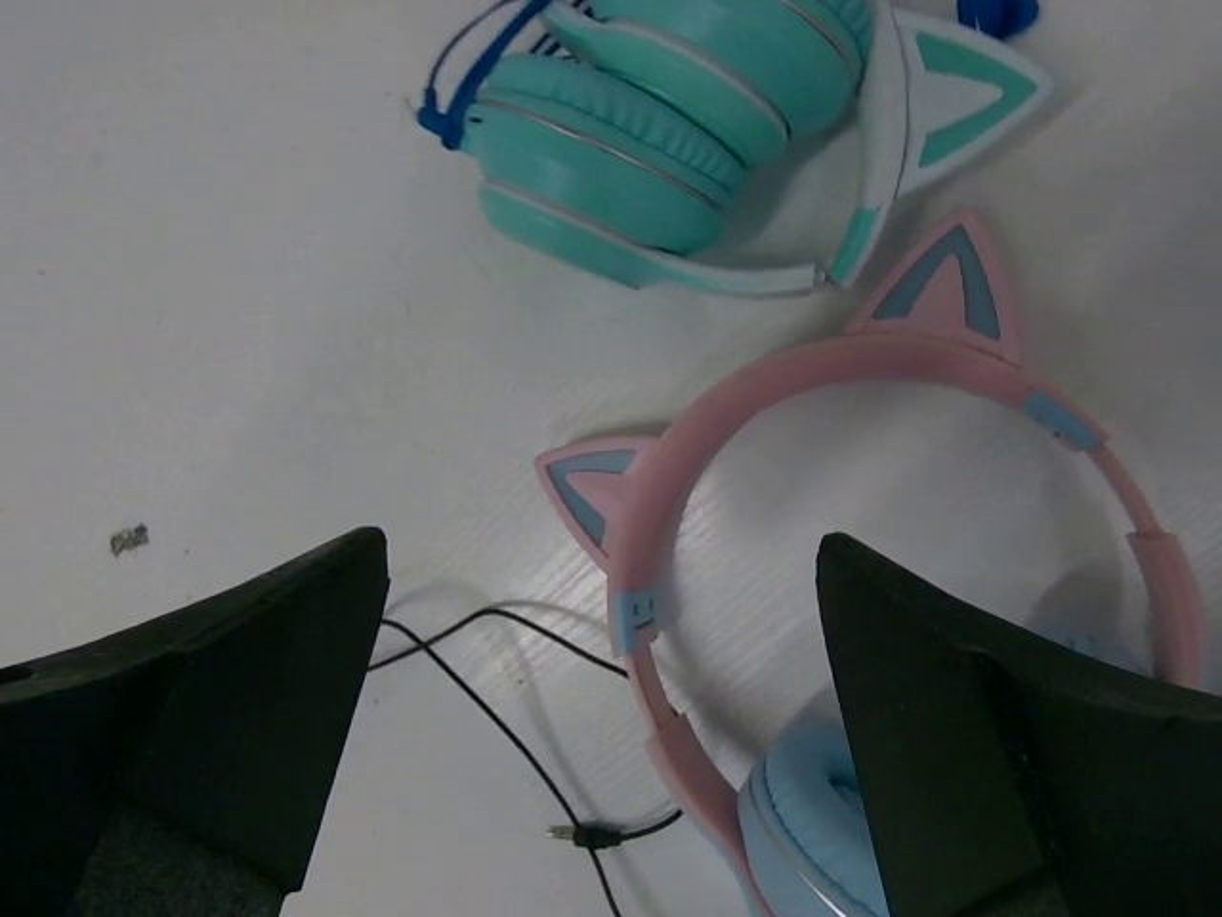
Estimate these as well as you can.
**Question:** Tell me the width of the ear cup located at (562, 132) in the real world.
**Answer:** 38 mm.

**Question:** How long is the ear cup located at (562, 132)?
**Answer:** 79 mm.

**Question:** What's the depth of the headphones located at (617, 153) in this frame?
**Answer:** 216 mm.

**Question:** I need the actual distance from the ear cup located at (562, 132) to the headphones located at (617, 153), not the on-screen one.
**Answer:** 17 mm.

